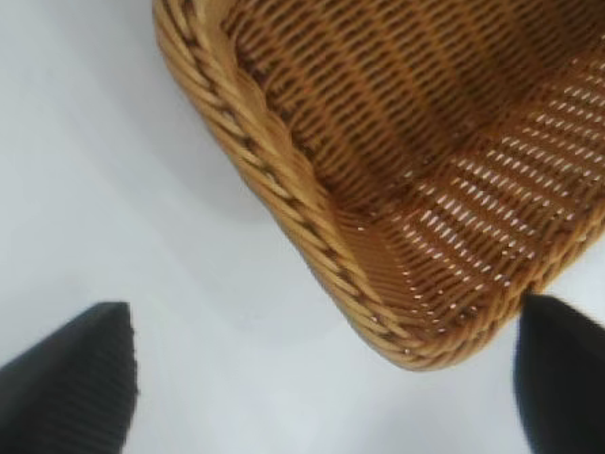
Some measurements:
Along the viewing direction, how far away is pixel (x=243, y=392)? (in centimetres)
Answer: 34.8 centimeters.
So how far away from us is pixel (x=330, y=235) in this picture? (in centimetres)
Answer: 23.7 centimeters.
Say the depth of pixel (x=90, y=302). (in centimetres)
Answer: 30.1 centimeters.
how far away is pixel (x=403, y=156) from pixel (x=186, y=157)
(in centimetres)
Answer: 10.4 centimeters.
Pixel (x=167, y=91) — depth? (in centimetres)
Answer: 29.2 centimeters.
